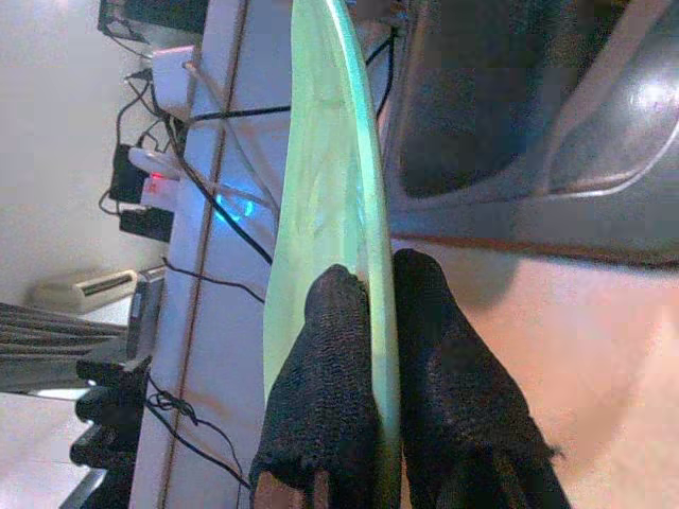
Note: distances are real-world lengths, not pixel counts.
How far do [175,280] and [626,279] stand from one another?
0.498m

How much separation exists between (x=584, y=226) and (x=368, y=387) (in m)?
0.126

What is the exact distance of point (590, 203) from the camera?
0.500 ft

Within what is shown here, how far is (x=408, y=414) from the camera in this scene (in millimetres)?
65

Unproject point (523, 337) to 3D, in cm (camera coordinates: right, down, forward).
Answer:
(7.8, 3.5, 18.4)

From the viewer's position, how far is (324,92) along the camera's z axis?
15.2cm

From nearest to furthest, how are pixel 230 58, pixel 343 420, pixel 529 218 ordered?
pixel 343 420
pixel 529 218
pixel 230 58

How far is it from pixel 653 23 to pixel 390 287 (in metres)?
0.143

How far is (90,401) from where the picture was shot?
23.55 inches

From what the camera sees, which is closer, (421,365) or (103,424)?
(421,365)

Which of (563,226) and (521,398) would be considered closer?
(521,398)

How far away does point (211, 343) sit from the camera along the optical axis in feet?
1.829

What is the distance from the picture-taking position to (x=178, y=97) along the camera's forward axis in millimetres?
510

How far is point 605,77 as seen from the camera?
0.155 m

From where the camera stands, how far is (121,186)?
567 millimetres

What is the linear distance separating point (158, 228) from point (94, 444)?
33.4 cm

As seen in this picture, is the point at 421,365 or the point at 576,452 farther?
the point at 576,452

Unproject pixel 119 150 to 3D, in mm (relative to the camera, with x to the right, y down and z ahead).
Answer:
(-296, -141, 561)

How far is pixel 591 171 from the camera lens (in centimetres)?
15.5

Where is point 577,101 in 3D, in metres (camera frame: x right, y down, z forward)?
(0.093, -0.061, 0.167)

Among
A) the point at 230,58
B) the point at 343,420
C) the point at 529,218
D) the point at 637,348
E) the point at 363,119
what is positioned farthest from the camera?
the point at 230,58

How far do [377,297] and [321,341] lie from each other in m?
0.012
